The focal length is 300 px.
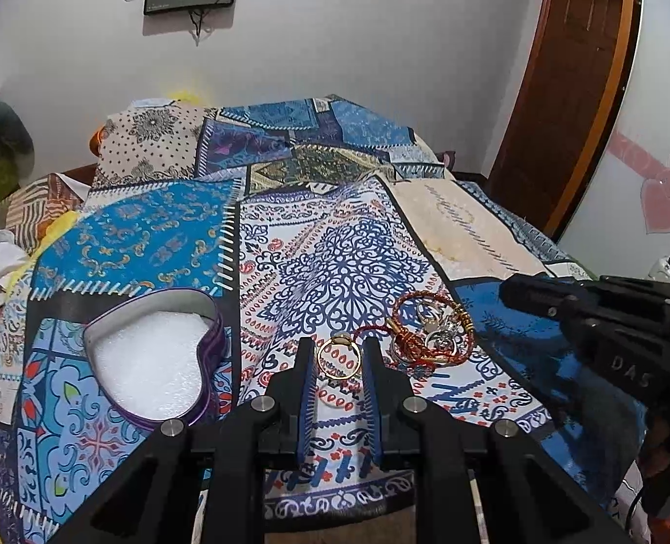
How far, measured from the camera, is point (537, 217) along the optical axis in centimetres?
158.4

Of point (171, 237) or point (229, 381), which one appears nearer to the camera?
point (229, 381)

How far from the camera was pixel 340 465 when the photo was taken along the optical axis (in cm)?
10.9

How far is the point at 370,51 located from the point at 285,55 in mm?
441

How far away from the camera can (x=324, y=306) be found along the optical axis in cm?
18.6

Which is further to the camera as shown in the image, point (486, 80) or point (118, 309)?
point (486, 80)

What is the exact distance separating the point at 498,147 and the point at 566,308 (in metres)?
2.270

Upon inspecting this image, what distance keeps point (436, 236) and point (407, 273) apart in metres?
0.076

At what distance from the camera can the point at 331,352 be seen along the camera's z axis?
16.4cm

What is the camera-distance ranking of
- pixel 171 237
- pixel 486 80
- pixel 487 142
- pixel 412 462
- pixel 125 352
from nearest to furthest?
1. pixel 412 462
2. pixel 125 352
3. pixel 171 237
4. pixel 486 80
5. pixel 487 142

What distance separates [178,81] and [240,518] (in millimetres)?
1519

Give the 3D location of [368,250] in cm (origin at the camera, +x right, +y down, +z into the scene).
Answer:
(2.6, -1.6, 22.8)

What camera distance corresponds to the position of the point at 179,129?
1.639 ft

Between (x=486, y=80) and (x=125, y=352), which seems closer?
(x=125, y=352)

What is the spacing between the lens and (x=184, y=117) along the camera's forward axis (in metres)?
0.512

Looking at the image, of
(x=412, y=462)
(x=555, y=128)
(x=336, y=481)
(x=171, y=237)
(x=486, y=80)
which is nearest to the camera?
(x=412, y=462)

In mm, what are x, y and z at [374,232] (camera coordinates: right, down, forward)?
(33, -33, 248)

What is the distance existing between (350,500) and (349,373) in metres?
0.071

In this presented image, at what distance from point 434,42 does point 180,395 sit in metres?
1.872

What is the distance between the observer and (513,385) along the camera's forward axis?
0.139 m

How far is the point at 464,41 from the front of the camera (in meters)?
1.278

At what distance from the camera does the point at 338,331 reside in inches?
6.84

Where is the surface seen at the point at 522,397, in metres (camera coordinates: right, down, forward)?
(0.100, 0.067, 0.128)
